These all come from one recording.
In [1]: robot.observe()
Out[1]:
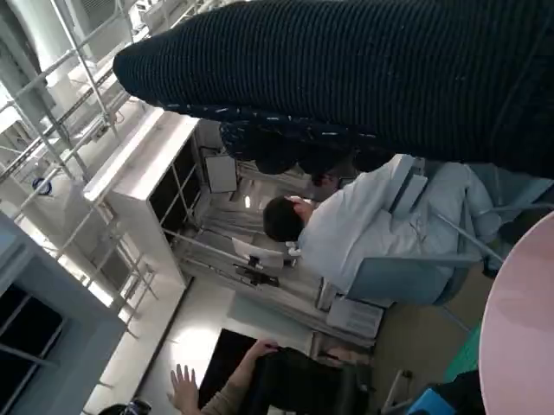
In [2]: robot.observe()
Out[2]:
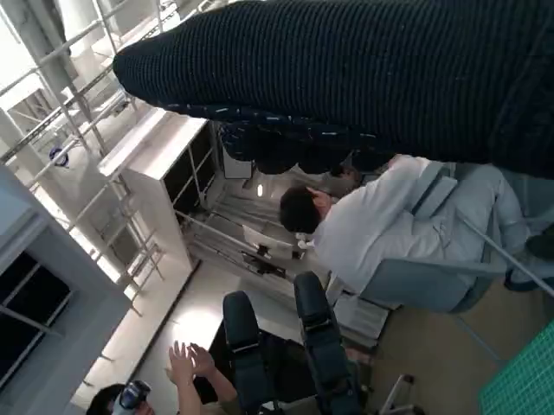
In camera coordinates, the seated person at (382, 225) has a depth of 1.32 metres.
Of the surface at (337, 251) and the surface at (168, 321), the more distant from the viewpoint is the surface at (168, 321).
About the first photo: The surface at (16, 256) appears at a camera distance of 1.92 metres.
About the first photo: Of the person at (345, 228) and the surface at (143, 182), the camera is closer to the person at (345, 228).
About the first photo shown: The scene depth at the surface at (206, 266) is 4.65 metres.
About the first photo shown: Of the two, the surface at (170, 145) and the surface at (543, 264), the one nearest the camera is the surface at (543, 264).
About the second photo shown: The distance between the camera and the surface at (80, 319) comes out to 3.12 metres.
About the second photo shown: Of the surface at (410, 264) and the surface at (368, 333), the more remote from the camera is the surface at (368, 333).
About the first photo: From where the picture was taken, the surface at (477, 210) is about 1.47 metres away.
